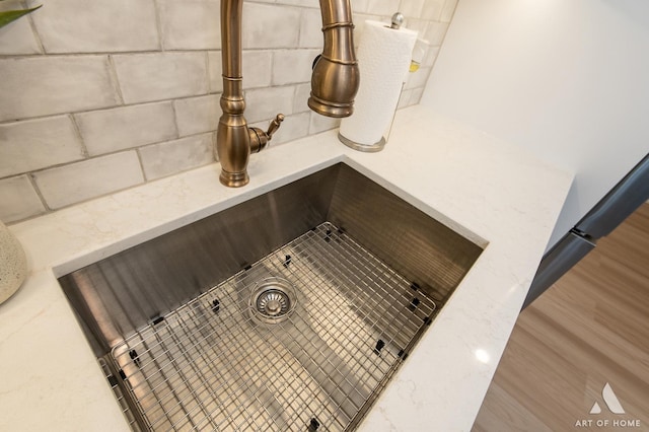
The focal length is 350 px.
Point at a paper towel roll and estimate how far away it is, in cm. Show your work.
Pixel: (377, 84)
Edges: (361, 150), (391, 28)
Size in the image = √((391 − 361)² + (150 − 28)²) = 126 px
Physical size ≈ 27.0 cm
Distance = focal length × physical size ÷ size in the image = 350 × 27.0 ÷ 126 = 75.0 cm
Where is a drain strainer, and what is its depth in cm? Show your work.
Pixel: (273, 300)
Edges: (253, 313), (292, 285)
Size in the image = √((292 − 253)² + (313 − 285)²) = 48 px
Physical size ≈ 10.2 cm
Distance = focal length × physical size ÷ size in the image = 350 × 10.2 ÷ 48 = 74.4 cm
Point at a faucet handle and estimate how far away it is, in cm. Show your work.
Pixel: (264, 136)
Edges: (250, 147), (283, 115)
Size in the image = √((283 − 250)² + (147 − 115)²) = 46 px
Physical size ≈ 8.2 cm
Distance = focal length × physical size ÷ size in the image = 350 × 8.2 ÷ 46 = 62.4 cm
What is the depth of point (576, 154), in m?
0.977
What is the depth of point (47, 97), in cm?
46.6
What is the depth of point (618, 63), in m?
0.863
